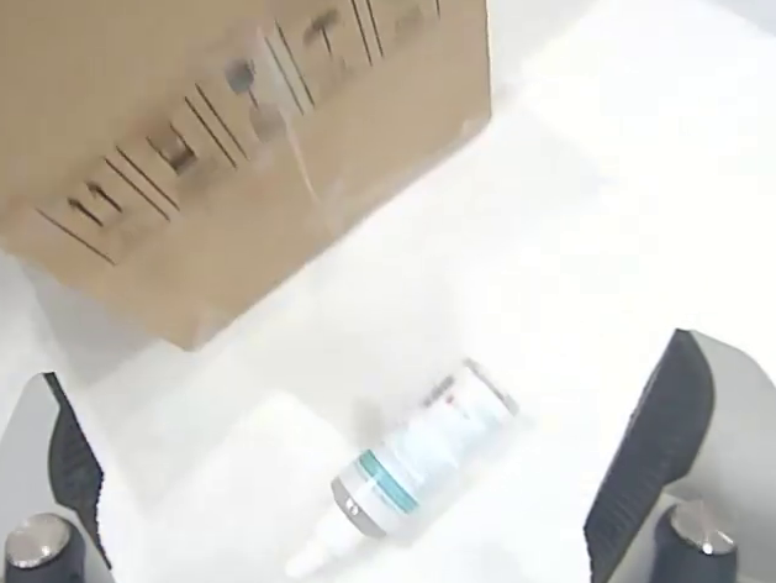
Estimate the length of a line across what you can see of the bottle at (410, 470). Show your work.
Real span: about 13.5 cm
Endpoints: (291, 576), (501, 391)
Apparent span = sqrt((501 - 291)^2 + (576 - 391)^2) = 280 px
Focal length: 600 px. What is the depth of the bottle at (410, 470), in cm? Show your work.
Depth = focal length * real span / apparent span = 600 * 13.5 / 280 = 28.9 cm
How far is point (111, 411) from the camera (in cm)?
35.8
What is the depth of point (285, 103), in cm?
25.4
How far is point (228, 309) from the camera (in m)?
0.346
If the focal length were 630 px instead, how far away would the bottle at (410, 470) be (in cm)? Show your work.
Depth = focal length * real span / apparent span = 630 * 13.5 / 280 = 30.4 cm
